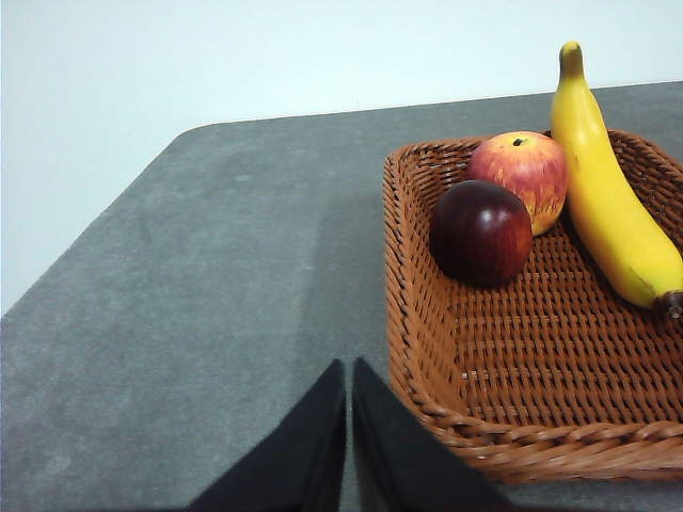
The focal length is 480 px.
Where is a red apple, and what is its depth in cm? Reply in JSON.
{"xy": [525, 162], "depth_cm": 32.2}
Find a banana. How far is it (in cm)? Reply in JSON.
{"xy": [638, 260], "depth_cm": 27.0}
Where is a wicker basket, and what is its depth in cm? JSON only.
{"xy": [546, 379], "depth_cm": 24.8}
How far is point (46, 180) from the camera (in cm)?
74.9
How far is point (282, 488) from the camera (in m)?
0.07
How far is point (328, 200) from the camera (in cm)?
46.7
